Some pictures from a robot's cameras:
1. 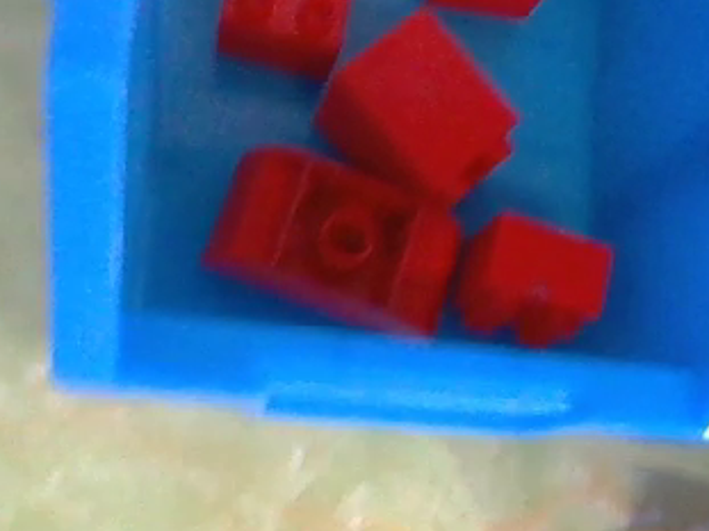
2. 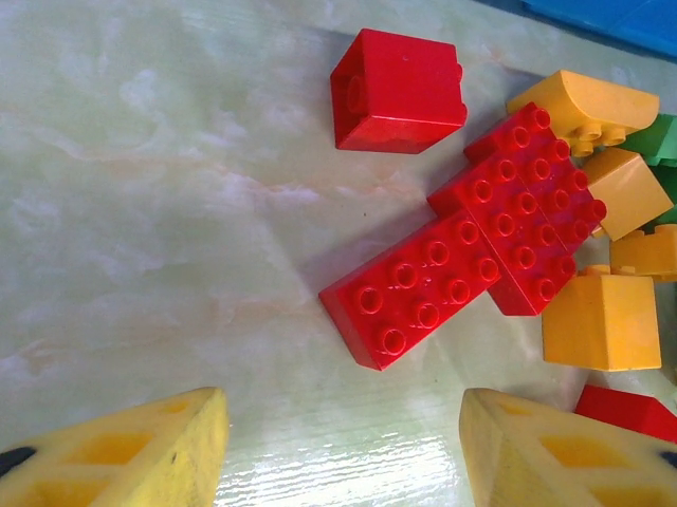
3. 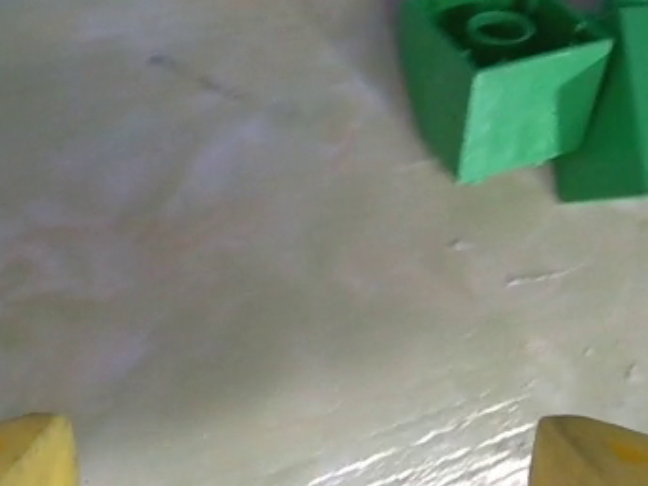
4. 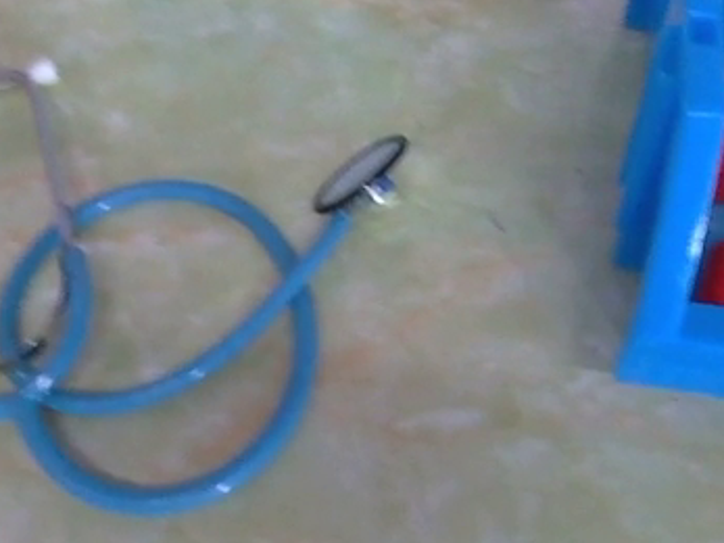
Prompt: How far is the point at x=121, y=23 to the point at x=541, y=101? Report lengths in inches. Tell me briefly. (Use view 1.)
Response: Estimated: 6.5 inches.

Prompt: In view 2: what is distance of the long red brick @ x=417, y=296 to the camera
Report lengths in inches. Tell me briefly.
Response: It's about 5.8 inches away.

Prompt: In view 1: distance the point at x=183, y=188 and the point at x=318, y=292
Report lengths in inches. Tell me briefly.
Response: roughly 1.9 inches

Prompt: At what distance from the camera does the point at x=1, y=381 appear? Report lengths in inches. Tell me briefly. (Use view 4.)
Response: It's 12.0 inches away.

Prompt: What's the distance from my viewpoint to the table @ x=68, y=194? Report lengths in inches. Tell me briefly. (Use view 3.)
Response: 5.8 inches, roughly.

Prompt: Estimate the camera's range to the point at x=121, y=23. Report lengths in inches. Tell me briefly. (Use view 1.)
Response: It's about 5.2 inches away.

